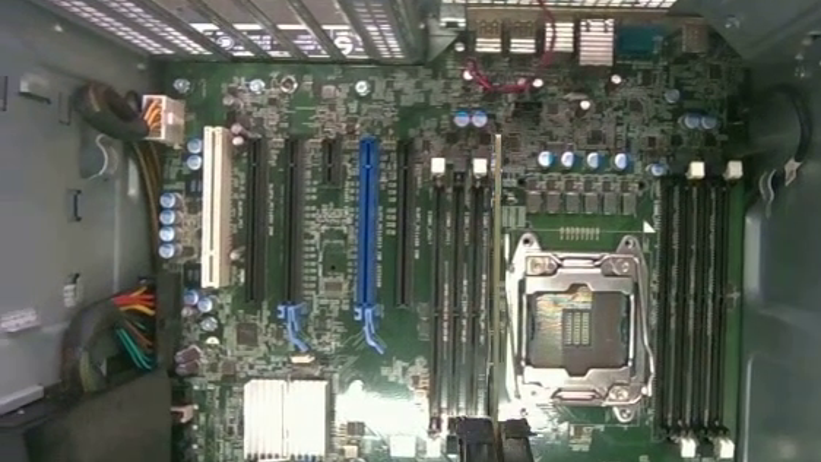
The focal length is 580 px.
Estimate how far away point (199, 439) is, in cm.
32.0
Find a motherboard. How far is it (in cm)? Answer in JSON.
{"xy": [411, 249], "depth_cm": 31.8}
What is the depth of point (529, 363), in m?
0.317
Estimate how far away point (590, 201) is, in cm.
31.5
